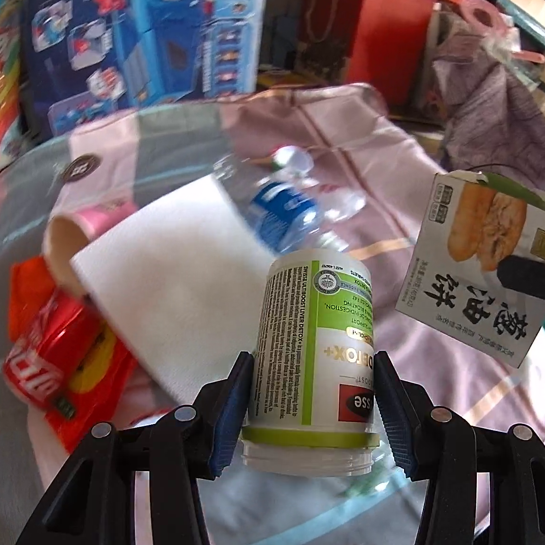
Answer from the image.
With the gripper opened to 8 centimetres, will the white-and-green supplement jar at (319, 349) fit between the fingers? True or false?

true

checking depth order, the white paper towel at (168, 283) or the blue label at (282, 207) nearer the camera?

white paper towel

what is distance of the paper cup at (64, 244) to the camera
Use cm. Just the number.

17.9

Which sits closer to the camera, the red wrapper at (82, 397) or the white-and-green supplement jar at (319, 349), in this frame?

white-and-green supplement jar

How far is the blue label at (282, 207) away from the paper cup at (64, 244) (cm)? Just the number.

19.7

